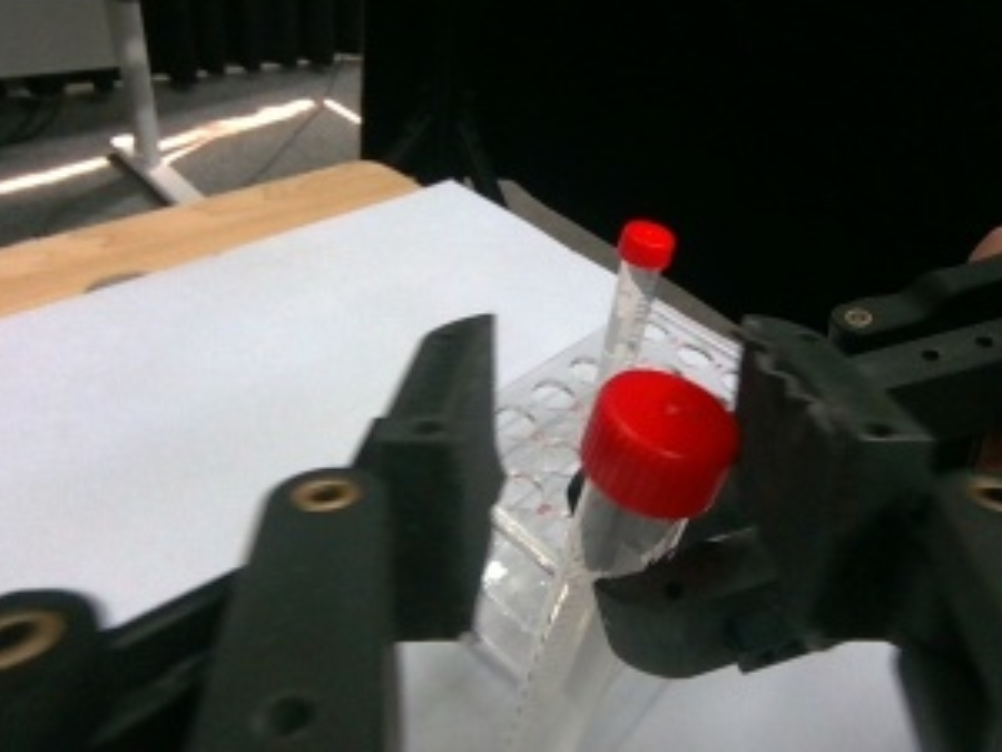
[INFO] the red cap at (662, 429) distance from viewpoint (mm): 99
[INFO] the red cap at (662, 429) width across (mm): 20
